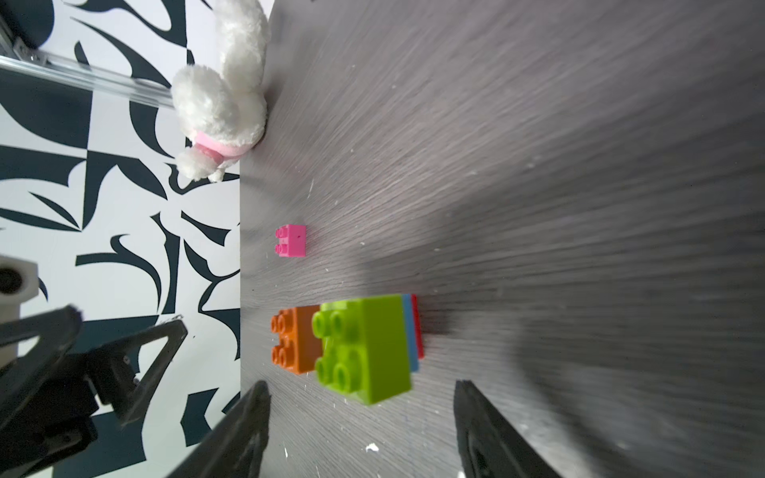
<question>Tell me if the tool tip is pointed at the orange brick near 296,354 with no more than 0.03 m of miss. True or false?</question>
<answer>false</answer>
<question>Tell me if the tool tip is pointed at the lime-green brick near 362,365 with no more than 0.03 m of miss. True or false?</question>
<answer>true</answer>
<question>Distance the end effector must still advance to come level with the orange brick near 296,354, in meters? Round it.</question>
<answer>0.04 m more.</answer>
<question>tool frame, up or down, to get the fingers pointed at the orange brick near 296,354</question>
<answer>Go down.</answer>
